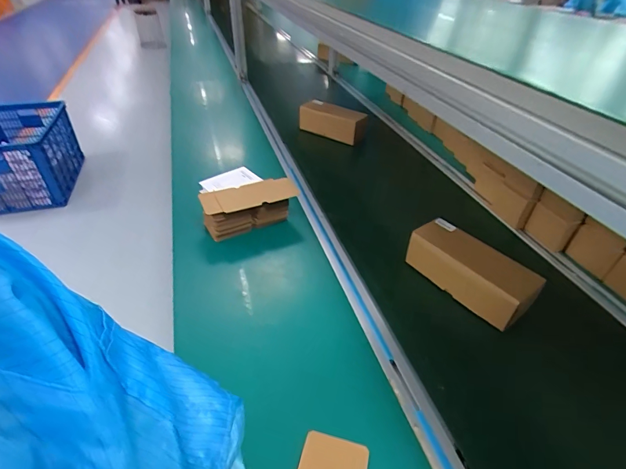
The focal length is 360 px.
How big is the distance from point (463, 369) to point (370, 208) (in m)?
0.599

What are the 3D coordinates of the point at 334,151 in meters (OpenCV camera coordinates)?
(0.074, -0.291, 1.266)

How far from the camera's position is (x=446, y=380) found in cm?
71.8

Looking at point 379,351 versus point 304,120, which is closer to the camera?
point 379,351

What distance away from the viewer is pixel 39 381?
5.80 inches

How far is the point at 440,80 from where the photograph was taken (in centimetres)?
40.8

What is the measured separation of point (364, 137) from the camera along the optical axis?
115.7 centimetres

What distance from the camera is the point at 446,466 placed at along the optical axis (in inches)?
17.84

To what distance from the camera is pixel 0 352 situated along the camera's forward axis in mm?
141

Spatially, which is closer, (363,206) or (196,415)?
(196,415)

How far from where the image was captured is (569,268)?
749mm

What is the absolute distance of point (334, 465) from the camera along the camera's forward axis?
0.441m

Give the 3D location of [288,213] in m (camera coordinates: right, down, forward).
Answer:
(-0.058, -0.050, 0.850)

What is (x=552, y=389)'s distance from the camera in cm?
65.0

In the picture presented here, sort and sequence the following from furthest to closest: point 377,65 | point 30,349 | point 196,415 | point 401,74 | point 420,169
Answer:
point 420,169
point 377,65
point 401,74
point 196,415
point 30,349

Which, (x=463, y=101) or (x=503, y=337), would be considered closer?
(x=463, y=101)

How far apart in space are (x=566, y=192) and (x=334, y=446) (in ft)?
1.291

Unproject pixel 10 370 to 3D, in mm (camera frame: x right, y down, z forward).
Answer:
(-120, 54, 143)

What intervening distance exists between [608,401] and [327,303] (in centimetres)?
51.4

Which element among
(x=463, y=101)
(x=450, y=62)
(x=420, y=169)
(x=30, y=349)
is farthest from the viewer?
(x=420, y=169)

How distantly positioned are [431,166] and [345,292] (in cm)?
60.4

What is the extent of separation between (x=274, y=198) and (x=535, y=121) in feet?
1.786

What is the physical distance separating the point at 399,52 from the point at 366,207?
2.351 ft
